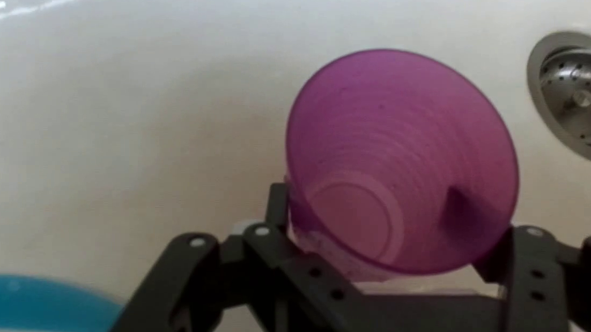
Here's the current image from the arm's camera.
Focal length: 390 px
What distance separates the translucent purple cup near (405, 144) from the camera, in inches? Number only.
6.8
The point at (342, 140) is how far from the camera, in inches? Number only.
6.9
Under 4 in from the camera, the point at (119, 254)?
No
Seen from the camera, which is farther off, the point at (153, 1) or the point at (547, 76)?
point at (547, 76)
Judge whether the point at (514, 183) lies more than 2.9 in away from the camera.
Yes
